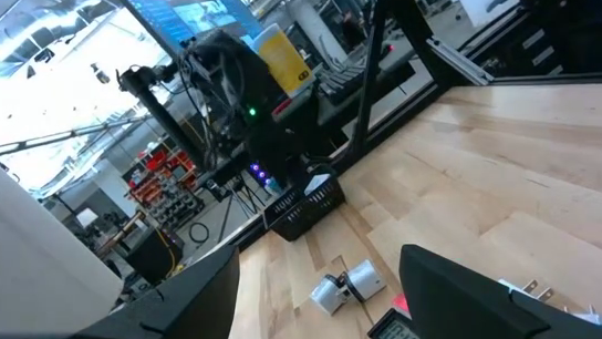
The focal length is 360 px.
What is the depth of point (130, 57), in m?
3.754
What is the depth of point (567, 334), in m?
0.057
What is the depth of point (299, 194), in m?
0.711
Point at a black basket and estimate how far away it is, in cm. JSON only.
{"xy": [297, 212], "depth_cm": 61.7}
